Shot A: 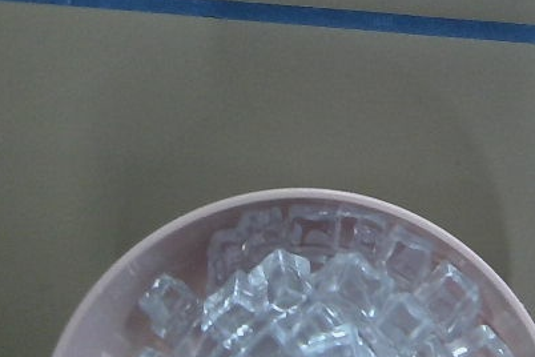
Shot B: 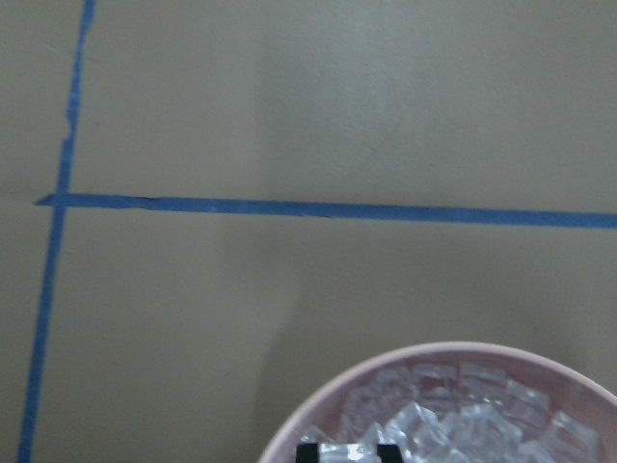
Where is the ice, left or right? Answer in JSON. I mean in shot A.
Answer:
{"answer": "left"}
